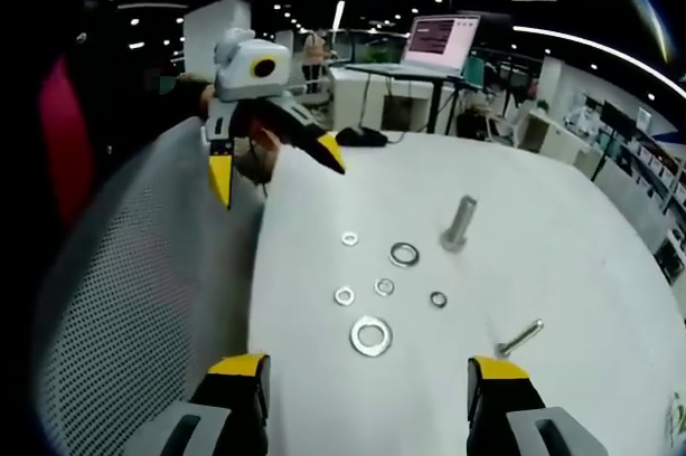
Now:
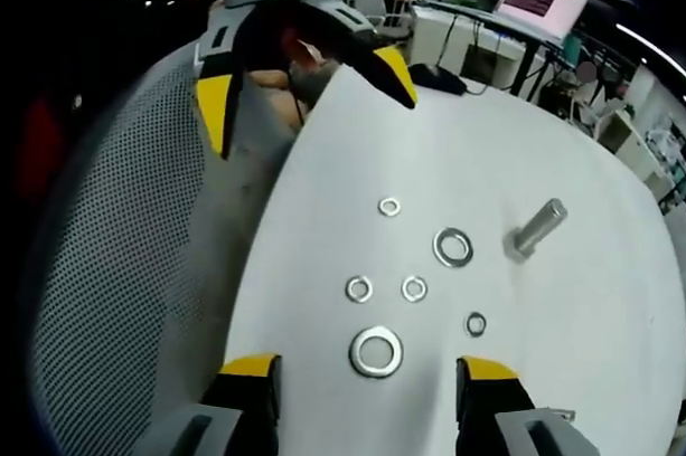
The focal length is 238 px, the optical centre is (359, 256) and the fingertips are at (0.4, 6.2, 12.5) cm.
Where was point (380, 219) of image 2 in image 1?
[345, 248]
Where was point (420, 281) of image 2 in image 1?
[386, 281]
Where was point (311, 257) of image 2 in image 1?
[301, 283]
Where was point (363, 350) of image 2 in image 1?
[359, 335]
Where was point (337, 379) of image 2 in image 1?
[339, 363]
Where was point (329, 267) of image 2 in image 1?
[315, 287]
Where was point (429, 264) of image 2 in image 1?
[389, 269]
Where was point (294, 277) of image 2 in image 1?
[292, 299]
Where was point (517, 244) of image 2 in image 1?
[451, 238]
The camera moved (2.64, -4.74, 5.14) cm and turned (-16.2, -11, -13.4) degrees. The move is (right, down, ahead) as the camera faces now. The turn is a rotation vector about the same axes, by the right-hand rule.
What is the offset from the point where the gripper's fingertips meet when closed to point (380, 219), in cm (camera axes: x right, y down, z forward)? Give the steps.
Match in image 1: (345, 248)
Lens distortion: small
Without the rotation = (345, 248) rotated by (16.2, 11, 13.4) degrees = (402, 180)
Shift in y = 180 - 219 = -39 px
Pixels from centre = 180 - 256 = -76 px
Depth = (focal length * move down - pixels from centre * move ahead) / shift = (238 * (-4.74) - (-76) * 5.14) / (-39) = (-1128.12 - (-390.64)) / (-39) = -737.48 / (-39) = 18.9 cm
Right of the camera = (x - centre x) * depth / focal length = (380 - 359) * 18.9 / 238 = 1.7 cm
Down from the camera = (y - centre y) * depth / focal length = (219 - 256) * 18.9 / 238 = -2.9 cm
Offset = (right, down, depth) - fingertips = (1.7, -2.9, 18.9) - (0.4, 6.2, 12.5) = (1.3, -9.1, 6.4) cm
Is that point where the fingertips would close? no
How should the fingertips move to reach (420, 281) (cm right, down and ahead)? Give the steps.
Match in image 1: (386, 281)
Lens distortion: small
Without the rotation = (386, 281) rotated by (16.2, 11, 13.4) degrees = (435, 225)
Shift in y = 225 - 281 = -56 px
Pixels from centre = 225 - 256 = -31 px
Depth = (focal length * move down - pixels from centre * move ahead) / shift = (238 * (-4.74) - (-31) * 5.14) / (-56) = (-1128.12 - (-159.34)) / (-56) = -968.78 / (-56) = 17.3 cm
Right of the camera: about 4.6 cm
Down from the camera: about 1.8 cm
Offset = (right, down, depth) - fingertips = (4.6, 1.8, 17.3) - (0.4, 6.2, 12.5) = (4.2, -4.4, 4.8) cm
Is that point where the fingertips would close? no
